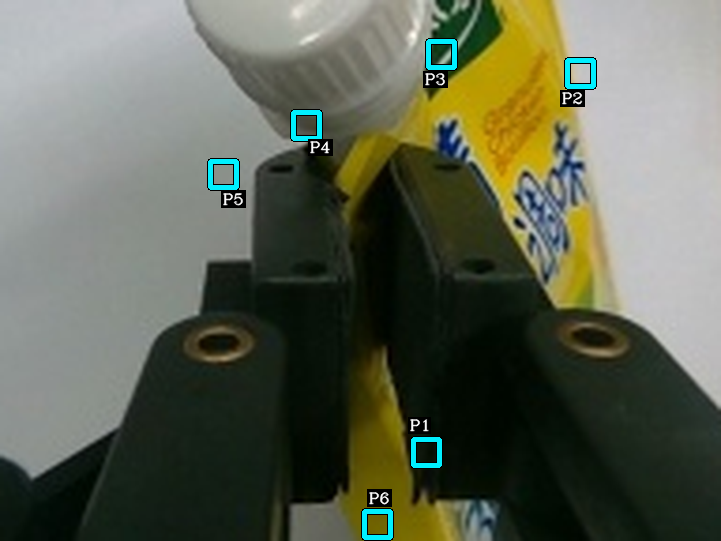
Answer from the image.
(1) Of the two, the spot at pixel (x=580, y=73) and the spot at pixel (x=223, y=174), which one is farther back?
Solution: spot at pixel (x=580, y=73)
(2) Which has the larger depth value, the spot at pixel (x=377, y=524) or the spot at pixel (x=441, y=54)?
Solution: spot at pixel (x=441, y=54)
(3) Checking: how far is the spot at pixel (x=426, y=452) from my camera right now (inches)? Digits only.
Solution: 3.6
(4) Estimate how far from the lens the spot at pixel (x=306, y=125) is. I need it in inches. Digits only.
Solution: 4.2
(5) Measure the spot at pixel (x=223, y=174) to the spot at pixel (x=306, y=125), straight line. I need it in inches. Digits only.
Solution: 6.3
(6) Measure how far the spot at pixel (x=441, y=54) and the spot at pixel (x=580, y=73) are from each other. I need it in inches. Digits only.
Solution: 8.0
